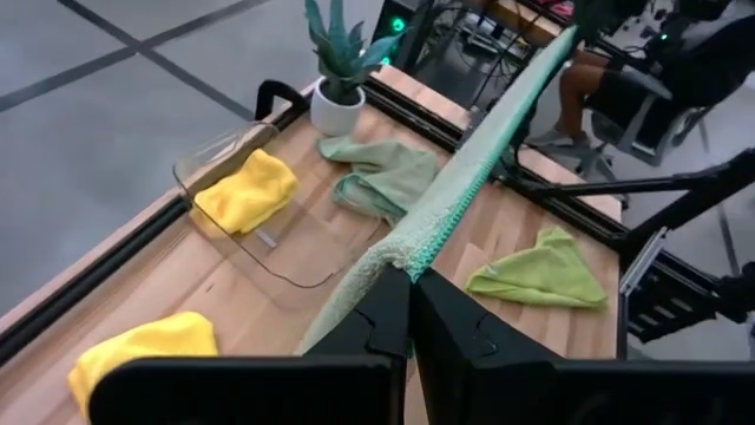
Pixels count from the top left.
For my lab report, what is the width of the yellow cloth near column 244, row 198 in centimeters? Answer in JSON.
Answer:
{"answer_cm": 9.0}
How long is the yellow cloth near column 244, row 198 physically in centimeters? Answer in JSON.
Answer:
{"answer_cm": 15.3}
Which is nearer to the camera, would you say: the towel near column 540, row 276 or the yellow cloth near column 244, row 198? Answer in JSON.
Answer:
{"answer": "yellow cloth"}
